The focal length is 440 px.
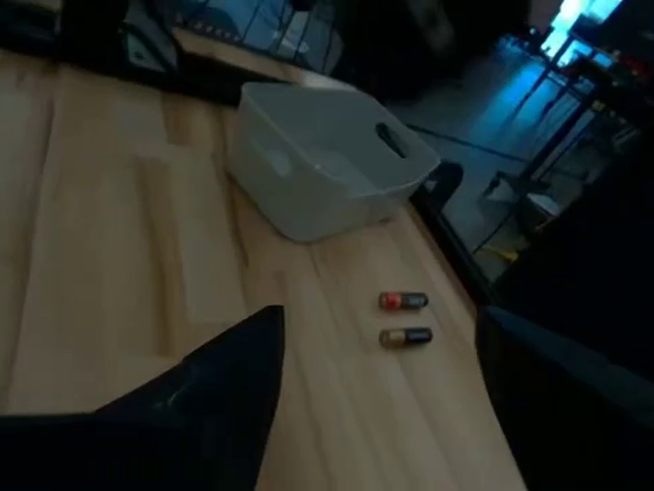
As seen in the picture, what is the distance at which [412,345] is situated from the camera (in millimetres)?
371

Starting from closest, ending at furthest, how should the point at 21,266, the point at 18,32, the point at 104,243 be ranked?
the point at 21,266 < the point at 104,243 < the point at 18,32

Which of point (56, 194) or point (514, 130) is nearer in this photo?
point (56, 194)

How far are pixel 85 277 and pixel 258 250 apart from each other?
0.433ft

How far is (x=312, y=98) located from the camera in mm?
473

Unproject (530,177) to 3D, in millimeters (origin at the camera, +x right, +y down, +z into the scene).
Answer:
(1523, -504, 3252)

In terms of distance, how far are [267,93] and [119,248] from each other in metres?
0.20

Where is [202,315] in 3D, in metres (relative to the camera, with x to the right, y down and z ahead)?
(-0.085, 0.048, 0.303)

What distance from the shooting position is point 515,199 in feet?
9.92

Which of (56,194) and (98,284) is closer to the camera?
(98,284)

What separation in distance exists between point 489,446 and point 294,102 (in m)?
0.36

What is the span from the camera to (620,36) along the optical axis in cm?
254.3

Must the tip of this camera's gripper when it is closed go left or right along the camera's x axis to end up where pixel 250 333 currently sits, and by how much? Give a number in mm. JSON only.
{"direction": "left", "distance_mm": 28}

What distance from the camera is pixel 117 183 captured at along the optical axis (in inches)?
14.06

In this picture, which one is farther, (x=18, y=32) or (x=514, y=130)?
(x=514, y=130)

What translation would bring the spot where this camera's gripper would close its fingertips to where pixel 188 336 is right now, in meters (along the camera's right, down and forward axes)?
(-0.103, 0.039, 0.178)

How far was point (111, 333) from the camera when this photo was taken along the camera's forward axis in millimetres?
266

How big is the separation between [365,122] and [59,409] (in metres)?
0.42

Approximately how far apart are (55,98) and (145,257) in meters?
0.20

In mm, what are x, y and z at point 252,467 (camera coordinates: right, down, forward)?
(-14, 41, 81)

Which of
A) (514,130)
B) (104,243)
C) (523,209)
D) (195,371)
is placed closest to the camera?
(195,371)

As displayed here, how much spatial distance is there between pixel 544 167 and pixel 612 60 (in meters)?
0.83

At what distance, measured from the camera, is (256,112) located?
0.38 meters

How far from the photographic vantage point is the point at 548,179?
130.43 inches

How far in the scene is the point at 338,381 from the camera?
1.028ft

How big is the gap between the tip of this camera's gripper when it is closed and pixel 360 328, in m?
0.26

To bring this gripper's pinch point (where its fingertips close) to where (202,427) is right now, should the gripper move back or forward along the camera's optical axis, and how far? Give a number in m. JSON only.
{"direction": "back", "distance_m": 0.050}
